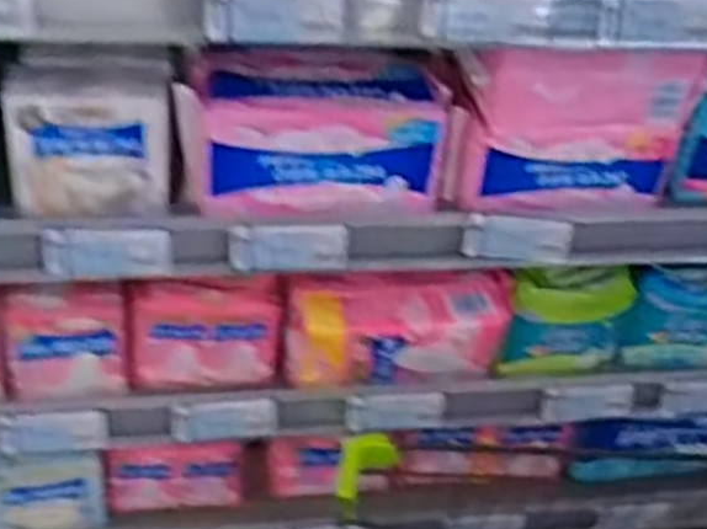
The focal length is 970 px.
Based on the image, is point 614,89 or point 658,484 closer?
point 614,89

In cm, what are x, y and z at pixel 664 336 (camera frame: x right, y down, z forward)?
(30.9, 7.2, 97.1)

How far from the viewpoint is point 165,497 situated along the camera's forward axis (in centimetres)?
102.5

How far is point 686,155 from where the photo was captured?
0.851 metres

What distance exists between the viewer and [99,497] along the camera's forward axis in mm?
974

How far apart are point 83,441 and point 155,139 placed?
0.315 meters

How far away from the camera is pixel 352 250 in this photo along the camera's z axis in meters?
0.798

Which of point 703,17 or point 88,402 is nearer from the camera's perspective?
point 703,17

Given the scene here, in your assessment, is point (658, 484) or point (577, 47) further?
point (658, 484)

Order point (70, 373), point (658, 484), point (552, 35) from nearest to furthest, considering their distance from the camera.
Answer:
1. point (552, 35)
2. point (70, 373)
3. point (658, 484)

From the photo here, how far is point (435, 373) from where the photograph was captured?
944 millimetres

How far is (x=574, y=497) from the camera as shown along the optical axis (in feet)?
3.625

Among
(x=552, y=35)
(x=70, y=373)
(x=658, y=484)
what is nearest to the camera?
(x=552, y=35)

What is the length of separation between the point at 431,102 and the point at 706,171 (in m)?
0.273

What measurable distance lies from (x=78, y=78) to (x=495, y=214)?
1.146 ft

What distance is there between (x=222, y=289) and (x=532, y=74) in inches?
12.92

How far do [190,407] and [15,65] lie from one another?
0.335 metres

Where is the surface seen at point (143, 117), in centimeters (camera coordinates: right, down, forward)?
(-15.9, -11.1, 72.9)

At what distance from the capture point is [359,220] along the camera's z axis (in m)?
0.786

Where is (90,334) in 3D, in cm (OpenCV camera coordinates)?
(-23.1, 6.1, 83.8)

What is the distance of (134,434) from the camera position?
35.04 inches

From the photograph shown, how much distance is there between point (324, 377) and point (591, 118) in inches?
12.93

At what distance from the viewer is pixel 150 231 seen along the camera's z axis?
0.746 meters
